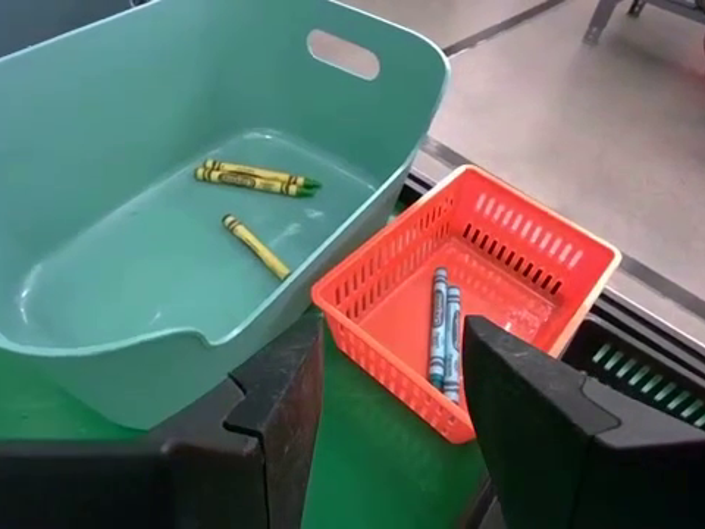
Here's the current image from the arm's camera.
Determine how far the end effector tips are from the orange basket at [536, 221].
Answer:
8.8 in
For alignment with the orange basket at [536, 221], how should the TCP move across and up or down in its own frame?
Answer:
right 4.0 in, down 1.1 in
